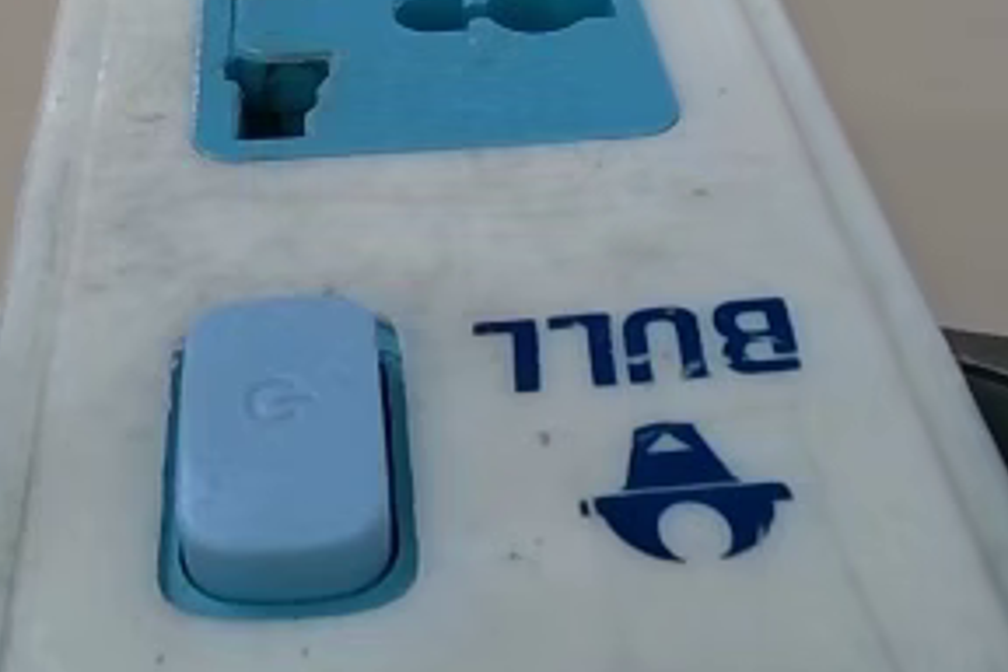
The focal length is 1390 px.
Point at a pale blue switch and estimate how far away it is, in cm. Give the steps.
Pixel: (285, 432)
Endpoints: (272, 299), (287, 603)
Size in the image = sqrt((287 - 272)^2 + (603 - 299)^2) = 304 px
Actual size: about 1.6 cm
Distance from the camera = focal length * actual size / size in the image = 1390 * 1.6 / 304 = 7.3 cm
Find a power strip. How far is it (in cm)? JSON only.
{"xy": [495, 537], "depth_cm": 6.8}
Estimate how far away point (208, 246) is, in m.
0.082
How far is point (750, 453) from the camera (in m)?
0.070
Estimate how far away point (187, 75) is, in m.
0.097
